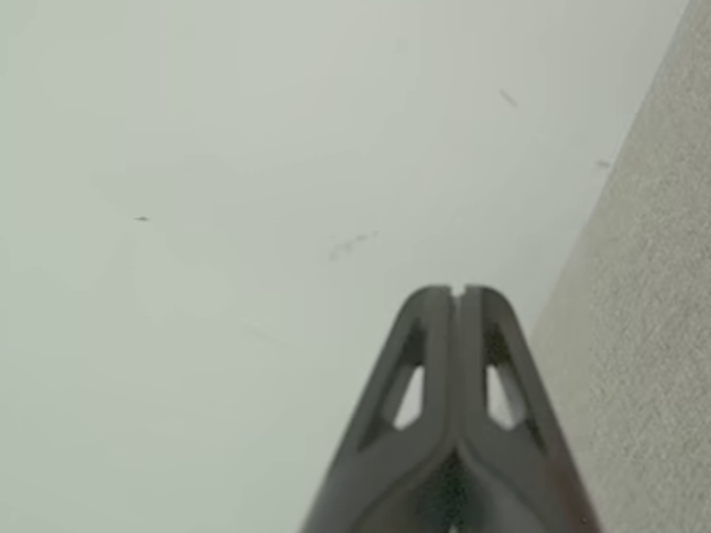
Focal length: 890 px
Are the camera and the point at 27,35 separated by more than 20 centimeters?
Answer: Yes
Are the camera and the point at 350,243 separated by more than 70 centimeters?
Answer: No
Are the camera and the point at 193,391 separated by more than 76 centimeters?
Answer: No
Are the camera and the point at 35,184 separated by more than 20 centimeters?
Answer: Yes
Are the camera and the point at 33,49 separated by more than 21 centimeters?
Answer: Yes
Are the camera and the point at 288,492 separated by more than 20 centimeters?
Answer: Yes
